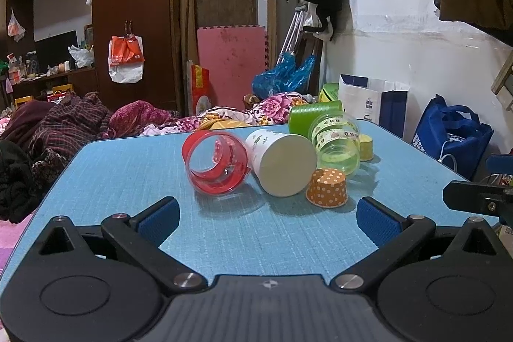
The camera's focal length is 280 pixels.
**Depth of the green cup at x=313, y=112 from the viewer (centimeters)? No need to be exact.**
about 42 centimeters

**Say how far the green cup at x=313, y=112 is from the orange dotted cup at x=327, y=187. Measure in centimeters. No need to be exact.**
about 16 centimeters

**Is the orange dotted cup at x=327, y=187's width bigger than 2.7 centimeters?**
yes

**From the camera's point of view, which is nearer: the white paper cup at x=284, y=162 or the blue table at x=128, y=170?**
the white paper cup

**Please determine how far apart the white paper cup at x=284, y=162 and the blue table at x=128, y=170 are. Measure in centimeters. No need to be exact.**
about 23 centimeters

